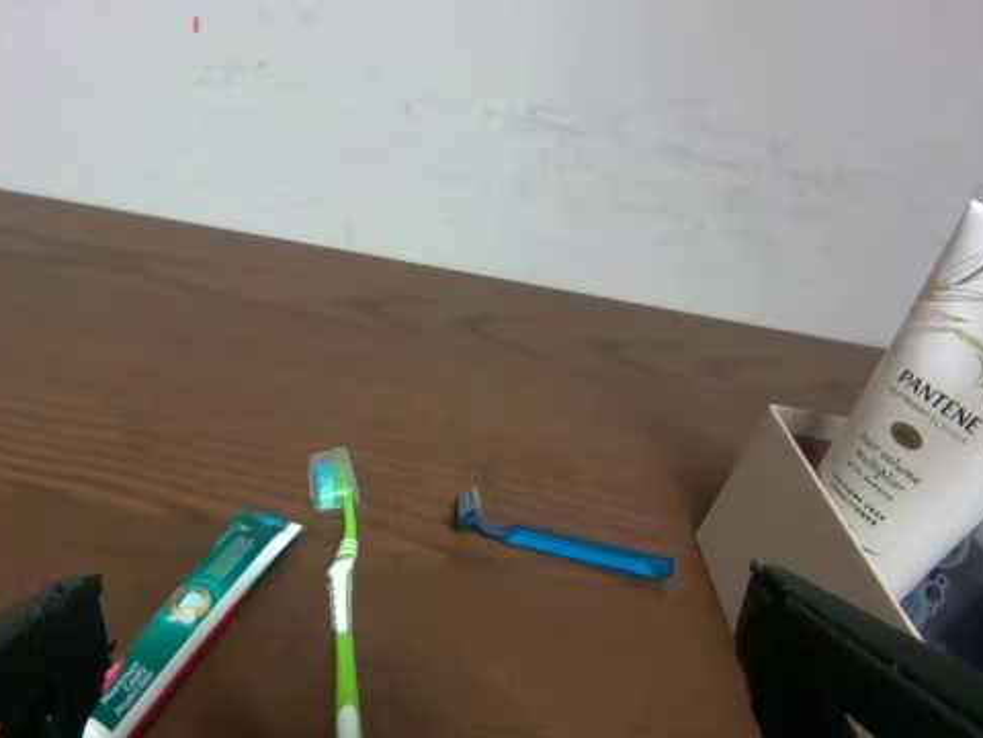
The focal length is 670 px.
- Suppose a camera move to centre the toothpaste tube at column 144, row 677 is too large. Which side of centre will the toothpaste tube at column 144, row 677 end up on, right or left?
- Right.
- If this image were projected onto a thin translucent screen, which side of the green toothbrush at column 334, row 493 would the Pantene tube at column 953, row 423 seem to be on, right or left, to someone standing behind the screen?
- Left.
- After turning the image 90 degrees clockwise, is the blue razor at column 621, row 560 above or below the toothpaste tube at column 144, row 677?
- Below.
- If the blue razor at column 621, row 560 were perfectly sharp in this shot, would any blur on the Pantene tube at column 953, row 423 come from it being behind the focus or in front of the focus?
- In front of the focus.
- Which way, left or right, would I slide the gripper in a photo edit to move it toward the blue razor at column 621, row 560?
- Right.
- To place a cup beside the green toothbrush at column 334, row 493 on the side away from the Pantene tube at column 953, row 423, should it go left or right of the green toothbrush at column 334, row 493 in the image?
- Left.
